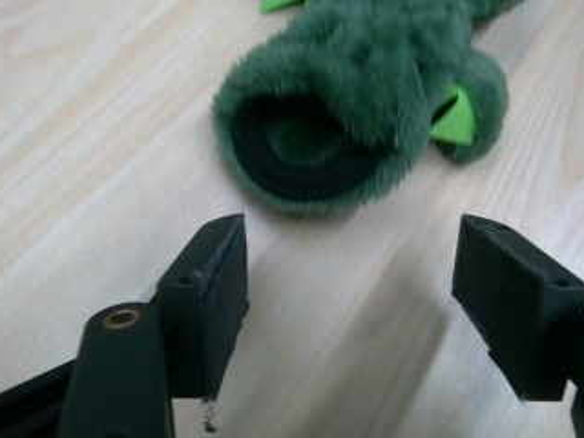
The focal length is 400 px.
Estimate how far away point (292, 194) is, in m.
0.112
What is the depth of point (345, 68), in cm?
10.2
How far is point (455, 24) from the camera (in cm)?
11.2
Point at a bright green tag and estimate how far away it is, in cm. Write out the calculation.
Pixel: (453, 130)
Edge pixels: (449, 142), (465, 94)
Apparent span = sqrt((465 - 449)**2 + (142 - 94)**2) = 51 px
Physical span ~ 1.5 cm
Distance from the camera = focal length * physical span / apparent span = 400 * 1.5 / 51 = 11.8 cm
